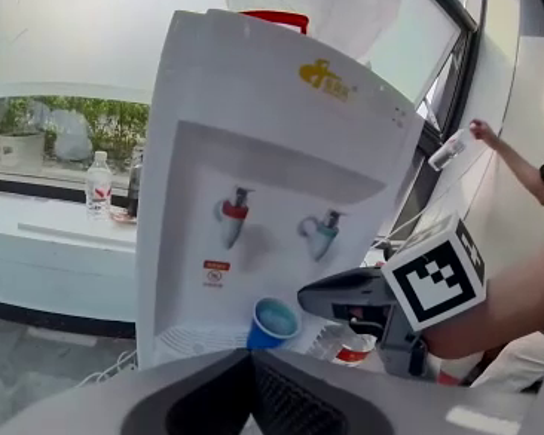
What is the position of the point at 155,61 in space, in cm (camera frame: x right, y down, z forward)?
(-40.2, -57.3, 66.4)

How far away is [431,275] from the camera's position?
158 mm

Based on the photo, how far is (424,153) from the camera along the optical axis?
1.19m

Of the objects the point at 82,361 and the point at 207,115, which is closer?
the point at 207,115

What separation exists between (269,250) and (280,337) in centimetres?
11.7

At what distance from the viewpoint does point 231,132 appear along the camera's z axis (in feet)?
0.65

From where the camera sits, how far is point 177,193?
0.22 metres

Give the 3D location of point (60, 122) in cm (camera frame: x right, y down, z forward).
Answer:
(-85.4, -42.1, 66.6)

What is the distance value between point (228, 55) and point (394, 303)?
0.908ft

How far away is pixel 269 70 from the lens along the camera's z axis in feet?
0.60

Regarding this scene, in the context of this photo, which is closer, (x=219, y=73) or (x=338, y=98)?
(x=219, y=73)

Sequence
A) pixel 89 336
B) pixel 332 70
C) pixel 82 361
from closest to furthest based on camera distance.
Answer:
pixel 332 70
pixel 82 361
pixel 89 336

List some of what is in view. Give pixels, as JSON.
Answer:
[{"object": "white water dispenser", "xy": [271, 134]}, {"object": "blue cup", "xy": [271, 324]}]

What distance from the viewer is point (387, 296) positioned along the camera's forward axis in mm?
211

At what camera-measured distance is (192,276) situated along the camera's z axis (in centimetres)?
27.8

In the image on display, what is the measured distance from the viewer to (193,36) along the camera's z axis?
15.7 centimetres

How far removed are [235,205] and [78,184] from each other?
2.878ft

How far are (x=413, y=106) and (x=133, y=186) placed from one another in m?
0.81
